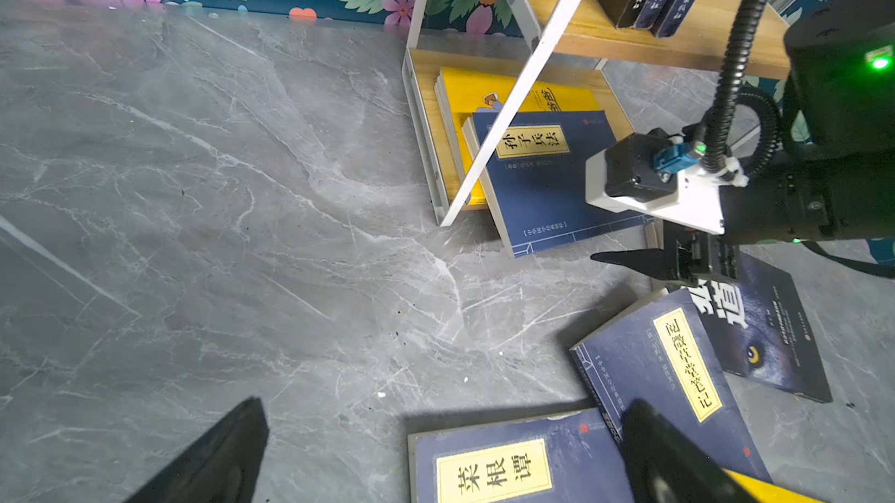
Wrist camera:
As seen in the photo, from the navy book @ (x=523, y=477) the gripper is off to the left.
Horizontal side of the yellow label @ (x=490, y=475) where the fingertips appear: left
